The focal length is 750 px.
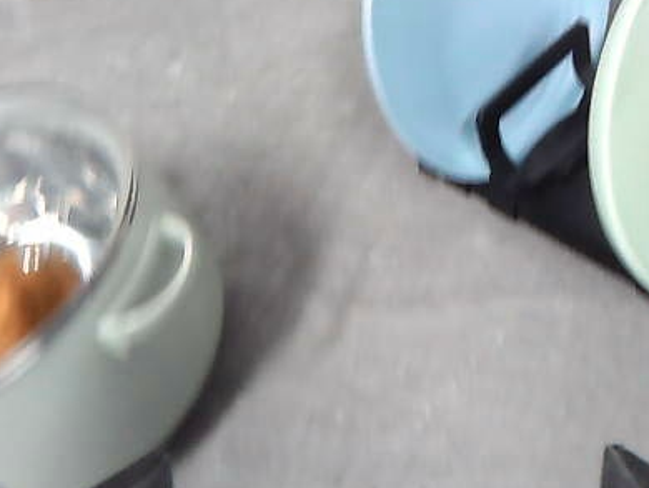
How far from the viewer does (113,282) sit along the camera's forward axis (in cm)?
39.3

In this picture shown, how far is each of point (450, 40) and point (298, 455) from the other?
0.28 m

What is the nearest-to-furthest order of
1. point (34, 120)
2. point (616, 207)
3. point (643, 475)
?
point (643, 475) → point (616, 207) → point (34, 120)

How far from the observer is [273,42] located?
0.72 m

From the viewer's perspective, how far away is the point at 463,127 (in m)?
0.50

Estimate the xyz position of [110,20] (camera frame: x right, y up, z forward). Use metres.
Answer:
(-0.220, 0.231, 0.825)

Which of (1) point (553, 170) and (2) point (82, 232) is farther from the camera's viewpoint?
(2) point (82, 232)

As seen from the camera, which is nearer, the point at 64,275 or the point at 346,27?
the point at 64,275

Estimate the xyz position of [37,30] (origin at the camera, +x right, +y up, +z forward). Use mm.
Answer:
(-304, 226, 852)

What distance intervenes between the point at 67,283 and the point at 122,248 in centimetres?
10.0

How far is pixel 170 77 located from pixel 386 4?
339 mm

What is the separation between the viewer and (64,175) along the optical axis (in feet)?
1.69

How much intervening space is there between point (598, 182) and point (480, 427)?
156 mm

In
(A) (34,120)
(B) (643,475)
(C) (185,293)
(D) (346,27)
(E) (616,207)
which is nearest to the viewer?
(B) (643,475)

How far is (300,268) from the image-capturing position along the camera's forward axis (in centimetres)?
53.3

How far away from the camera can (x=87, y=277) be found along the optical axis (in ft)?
1.26

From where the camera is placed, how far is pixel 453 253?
19.72 inches

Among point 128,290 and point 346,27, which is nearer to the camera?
point 128,290

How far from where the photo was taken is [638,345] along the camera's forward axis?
419mm

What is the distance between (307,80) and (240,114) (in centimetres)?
6.4

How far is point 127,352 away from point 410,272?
0.633ft

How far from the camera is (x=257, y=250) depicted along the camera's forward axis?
1.827 ft

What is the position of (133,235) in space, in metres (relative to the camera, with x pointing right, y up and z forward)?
(-0.100, 0.004, 0.408)
